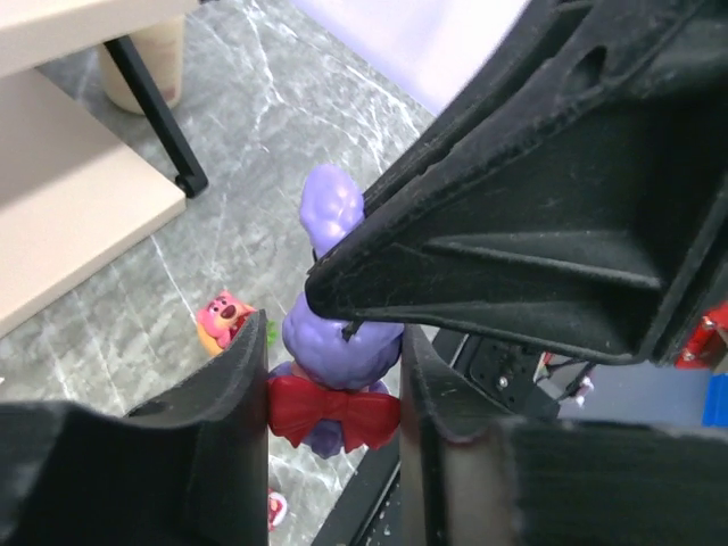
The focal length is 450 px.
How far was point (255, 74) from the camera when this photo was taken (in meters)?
0.56

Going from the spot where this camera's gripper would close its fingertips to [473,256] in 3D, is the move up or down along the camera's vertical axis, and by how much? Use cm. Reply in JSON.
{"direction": "up", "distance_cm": 2.2}

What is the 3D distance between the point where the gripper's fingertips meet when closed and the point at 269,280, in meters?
0.29

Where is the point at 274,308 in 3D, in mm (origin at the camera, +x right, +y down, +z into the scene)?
(-83, 31, 420)

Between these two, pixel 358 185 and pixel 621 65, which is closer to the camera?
pixel 621 65

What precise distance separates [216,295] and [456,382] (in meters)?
0.35

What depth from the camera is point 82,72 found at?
463 millimetres

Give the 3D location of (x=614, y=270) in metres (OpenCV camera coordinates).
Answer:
(0.051, -0.001, 0.089)

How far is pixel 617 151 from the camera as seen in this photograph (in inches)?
3.18

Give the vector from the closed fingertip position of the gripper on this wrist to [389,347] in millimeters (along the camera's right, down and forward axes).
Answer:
(13, 1, -35)

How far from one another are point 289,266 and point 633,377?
1.470 feet

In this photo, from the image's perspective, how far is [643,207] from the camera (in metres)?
0.09

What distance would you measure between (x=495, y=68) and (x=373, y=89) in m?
0.58

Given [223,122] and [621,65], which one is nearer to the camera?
[621,65]

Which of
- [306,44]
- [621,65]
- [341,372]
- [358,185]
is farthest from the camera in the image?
[306,44]

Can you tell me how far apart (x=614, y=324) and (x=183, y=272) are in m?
0.37

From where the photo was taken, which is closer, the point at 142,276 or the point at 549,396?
the point at 142,276

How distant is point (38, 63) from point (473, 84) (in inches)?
8.26

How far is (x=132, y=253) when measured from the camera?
0.39 m

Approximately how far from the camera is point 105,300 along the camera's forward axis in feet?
1.20

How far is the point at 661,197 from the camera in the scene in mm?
83

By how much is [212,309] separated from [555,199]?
0.32 meters

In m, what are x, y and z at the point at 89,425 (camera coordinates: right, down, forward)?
(-0.021, 0.011, 0.033)

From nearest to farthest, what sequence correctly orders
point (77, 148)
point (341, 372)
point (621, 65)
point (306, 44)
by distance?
point (621, 65), point (341, 372), point (77, 148), point (306, 44)

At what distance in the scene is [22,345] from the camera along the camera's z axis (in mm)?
330

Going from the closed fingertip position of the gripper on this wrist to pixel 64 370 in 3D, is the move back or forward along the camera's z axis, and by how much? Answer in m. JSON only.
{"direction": "forward", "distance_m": 0.184}

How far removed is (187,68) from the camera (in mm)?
521
